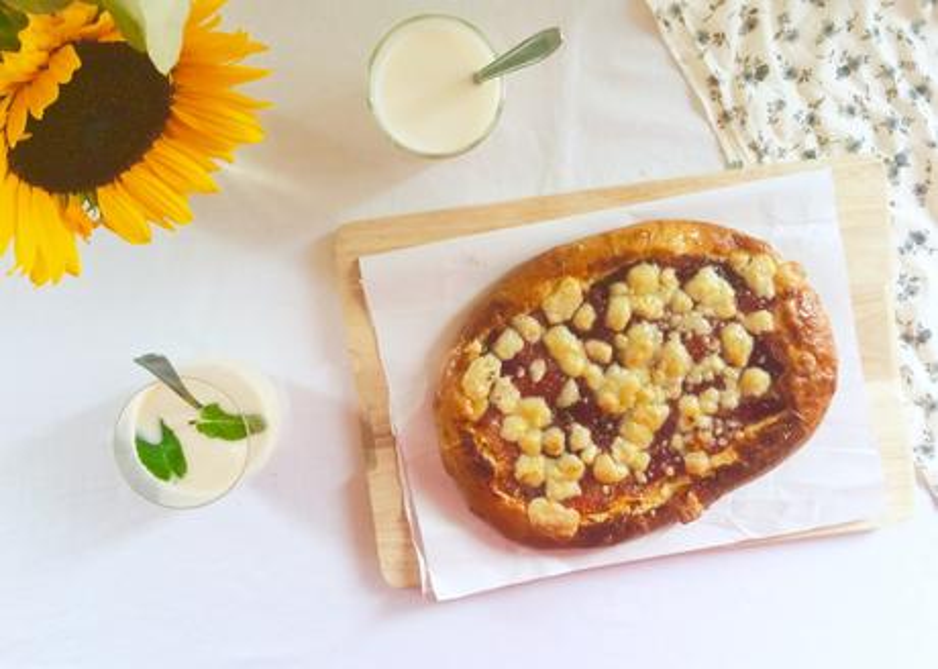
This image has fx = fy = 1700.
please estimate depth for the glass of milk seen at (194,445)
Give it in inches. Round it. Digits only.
40
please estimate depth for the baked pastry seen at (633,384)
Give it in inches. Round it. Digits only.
40
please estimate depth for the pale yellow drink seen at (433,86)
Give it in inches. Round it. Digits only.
40
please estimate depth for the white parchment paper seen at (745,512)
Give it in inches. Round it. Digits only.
41
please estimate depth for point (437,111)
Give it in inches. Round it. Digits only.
40
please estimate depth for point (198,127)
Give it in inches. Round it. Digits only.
37
